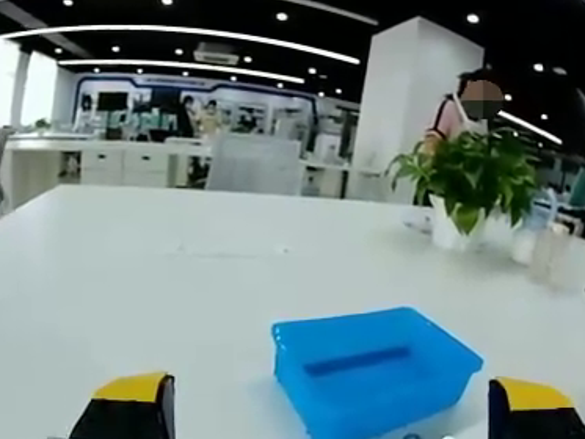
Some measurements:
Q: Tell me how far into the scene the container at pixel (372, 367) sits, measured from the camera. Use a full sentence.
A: From the viewpoint of this photo, the container at pixel (372, 367) is 31.3 cm away.
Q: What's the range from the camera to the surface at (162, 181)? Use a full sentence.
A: From the lens, the surface at (162, 181) is about 248.5 cm away.
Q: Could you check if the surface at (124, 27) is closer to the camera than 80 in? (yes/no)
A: no
